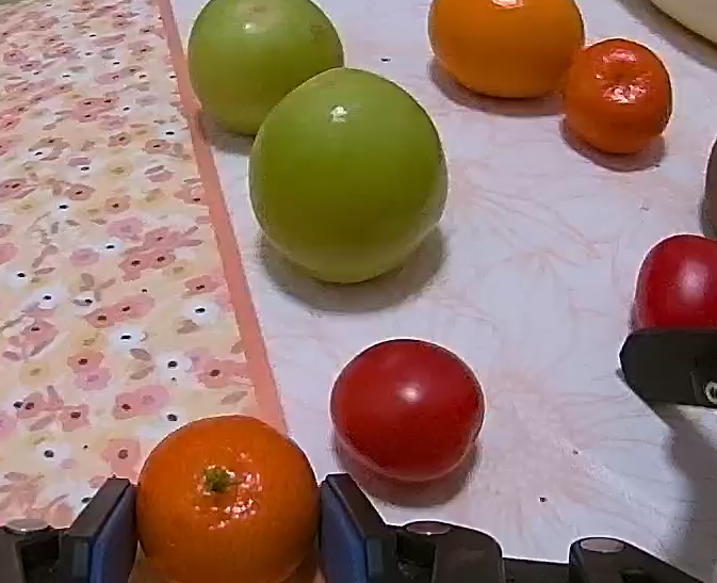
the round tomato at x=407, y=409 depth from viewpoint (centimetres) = 16.5
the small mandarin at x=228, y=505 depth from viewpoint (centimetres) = 13.6
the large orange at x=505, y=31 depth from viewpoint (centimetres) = 26.4
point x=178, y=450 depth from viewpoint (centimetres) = 14.4
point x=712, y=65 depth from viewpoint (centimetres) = 32.0
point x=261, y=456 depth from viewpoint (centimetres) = 14.3
